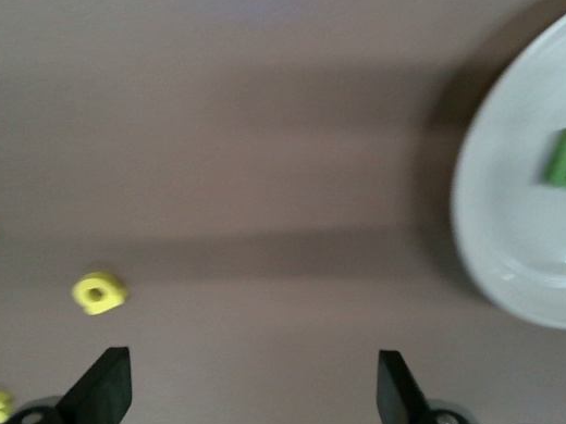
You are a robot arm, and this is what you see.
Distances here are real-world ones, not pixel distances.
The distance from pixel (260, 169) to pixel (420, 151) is 3.5 in.
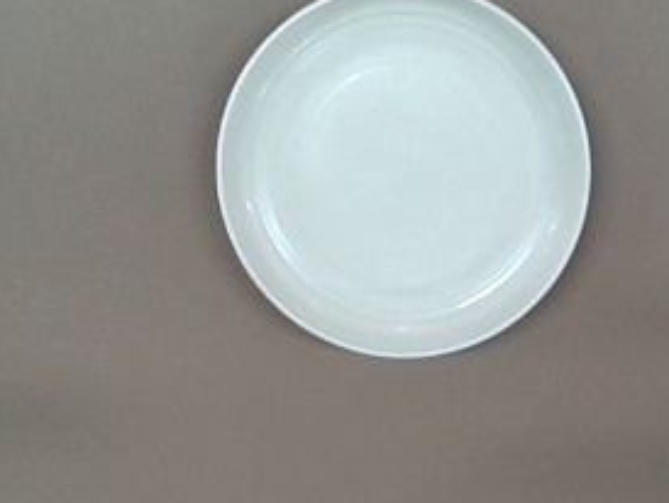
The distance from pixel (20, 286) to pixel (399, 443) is 9.4 in.
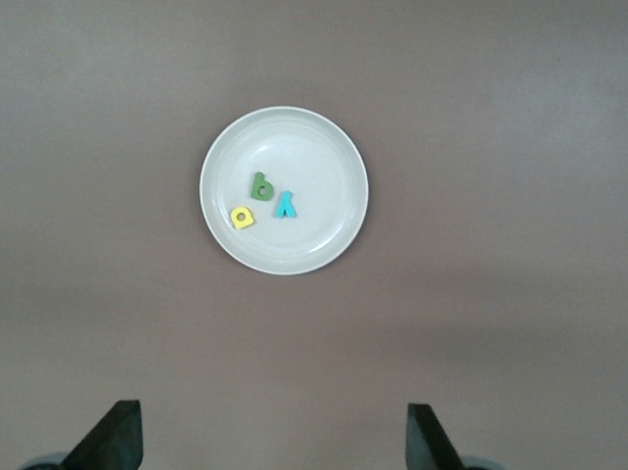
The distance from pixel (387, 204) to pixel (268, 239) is 6.1 in.
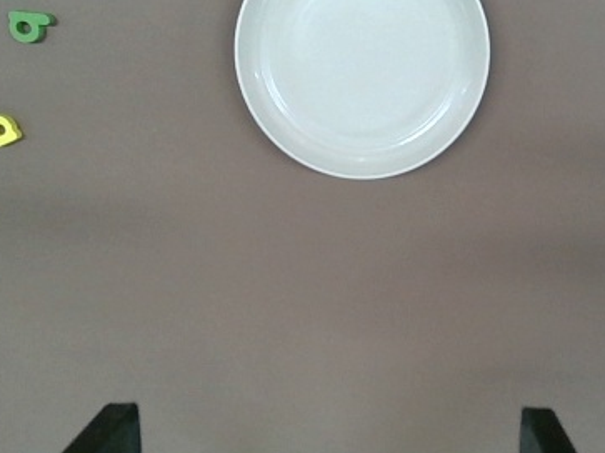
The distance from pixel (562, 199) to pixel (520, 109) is 3.5 in.
